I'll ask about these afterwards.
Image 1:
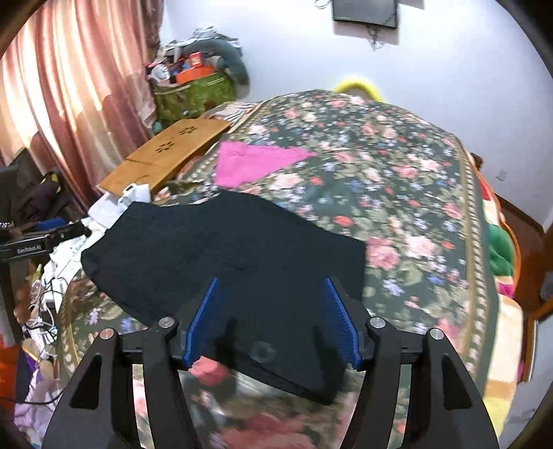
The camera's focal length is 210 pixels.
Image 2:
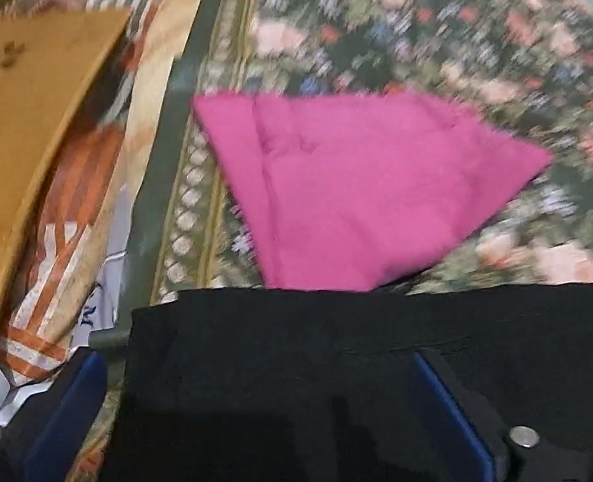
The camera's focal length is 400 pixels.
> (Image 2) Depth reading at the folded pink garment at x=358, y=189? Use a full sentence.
From the lens, the folded pink garment at x=358, y=189 is about 0.285m away.
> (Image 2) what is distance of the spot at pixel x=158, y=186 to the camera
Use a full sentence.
The picture puts the spot at pixel x=158, y=186 at a depth of 0.265m.
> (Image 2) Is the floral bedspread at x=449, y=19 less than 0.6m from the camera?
Yep.
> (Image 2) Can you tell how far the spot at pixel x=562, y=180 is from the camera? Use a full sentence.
The distance between the lens and the spot at pixel x=562, y=180 is 0.251m.
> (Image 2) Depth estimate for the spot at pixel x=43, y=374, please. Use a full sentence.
Along the camera's viewing axis, the spot at pixel x=43, y=374 is 0.265m out.
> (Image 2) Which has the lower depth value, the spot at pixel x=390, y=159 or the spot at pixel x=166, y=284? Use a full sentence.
The nearer to the camera, of the spot at pixel x=390, y=159 and the spot at pixel x=166, y=284, is the spot at pixel x=166, y=284.
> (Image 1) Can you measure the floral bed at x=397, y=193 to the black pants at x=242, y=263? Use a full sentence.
Measured point to point, the floral bed at x=397, y=193 and the black pants at x=242, y=263 are 0.334m apart.
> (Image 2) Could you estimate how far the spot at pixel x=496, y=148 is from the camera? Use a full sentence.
The camera sees the spot at pixel x=496, y=148 at a depth of 0.310m.
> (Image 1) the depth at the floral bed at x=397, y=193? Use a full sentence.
From where the picture was taken, the floral bed at x=397, y=193 is about 0.368m away.
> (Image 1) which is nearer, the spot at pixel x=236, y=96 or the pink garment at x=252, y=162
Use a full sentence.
Between the spot at pixel x=236, y=96 and the pink garment at x=252, y=162, the one that comes first in depth is the pink garment at x=252, y=162.
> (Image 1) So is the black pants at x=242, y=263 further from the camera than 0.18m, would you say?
Yep.
